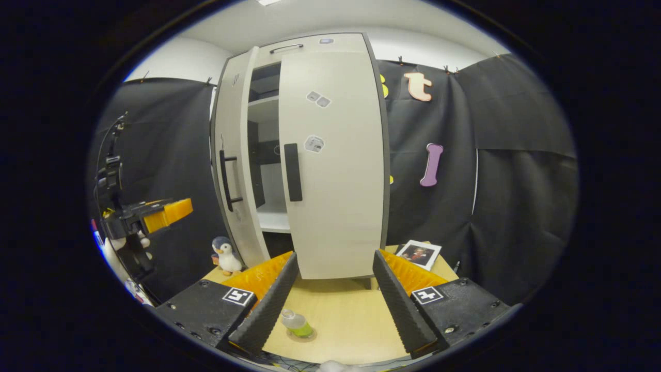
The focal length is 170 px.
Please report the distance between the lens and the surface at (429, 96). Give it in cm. Approx. 74.6 centimeters.
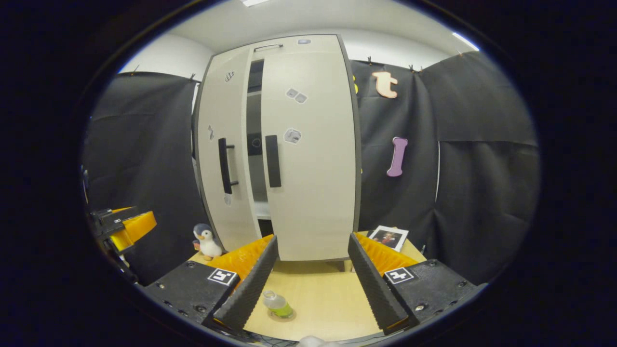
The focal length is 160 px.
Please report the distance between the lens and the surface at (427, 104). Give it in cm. Approx. 73.1 centimeters.
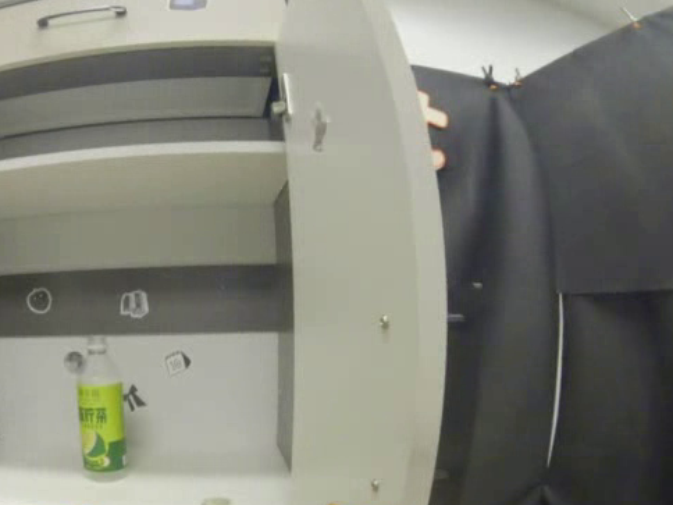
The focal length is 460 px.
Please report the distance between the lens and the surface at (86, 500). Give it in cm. Approx. 36.8 centimeters.
